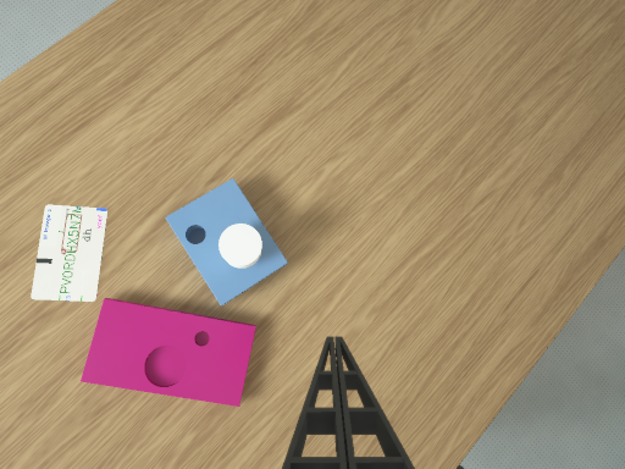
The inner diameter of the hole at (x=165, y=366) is 3.5 centimetres.
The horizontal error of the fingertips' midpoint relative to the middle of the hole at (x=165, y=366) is 11.7 centimetres.
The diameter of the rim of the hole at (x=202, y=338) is 1.3 centimetres.
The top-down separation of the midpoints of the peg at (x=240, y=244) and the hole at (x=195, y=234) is 4.3 centimetres.
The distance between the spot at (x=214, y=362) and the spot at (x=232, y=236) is 11.5 centimetres.
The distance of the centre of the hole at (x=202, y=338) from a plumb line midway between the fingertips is 8.2 centimetres.
